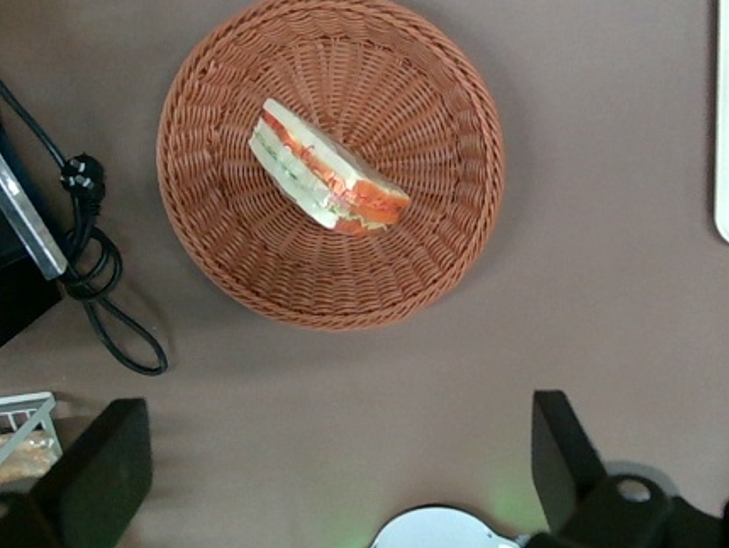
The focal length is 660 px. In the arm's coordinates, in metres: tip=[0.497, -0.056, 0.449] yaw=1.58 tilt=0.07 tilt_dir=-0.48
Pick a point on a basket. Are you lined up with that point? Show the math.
Basket: at (351, 61)
Going straight down, the gripper lands at: (426, 131)
Error right in the image: about -0.063 m
Error up in the image: about 0.062 m
Image right, in the arm's axes = (cos(yaw), sin(yaw)) = (cos(1.58), sin(1.58)) = (-0.009, 1.000)
Image up, in the arm's axes = (-sin(yaw), cos(yaw)) = (-1.000, -0.009)
Move = error right * image right + error up * image up = -0.063 * (-0.009, 1.000) + 0.062 * (-1.000, -0.009) = (-0.061, -0.064) m
New position = tip + move = (0.497, -0.056) + (-0.061, -0.064) = (0.436, -0.120) m
Length of the move = sqrt((-0.061)^2 + (-0.064)^2) = 0.088 m
Lined up (within 0.02 m)? 0.088 >= 0.02, so no
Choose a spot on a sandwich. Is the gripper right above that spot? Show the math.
Sandwich: at (329, 184)
Going straight down, the gripper lands at: (426, 131)
Error right in the image: about -0.069 m
Error up in the image: about -0.022 m
Image right, in the arm's axes = (cos(yaw), sin(yaw)) = (cos(1.58), sin(1.58)) = (-0.009, 1.000)
Image up, in the arm's axes = (-sin(yaw), cos(yaw)) = (-1.000, -0.009)
Move = error right * image right + error up * image up = -0.069 * (-0.009, 1.000) + (-0.022) * (-1.000, -0.009) = (0.023, -0.069) m
New position = tip + move = (0.497, -0.056) + (0.023, -0.069) = (0.520, -0.125) m
Length of the move = sqrt(0.023^2 + (-0.069)^2) = 0.073 m
Lined up (within 0.02 m)? 0.073 >= 0.02, so no
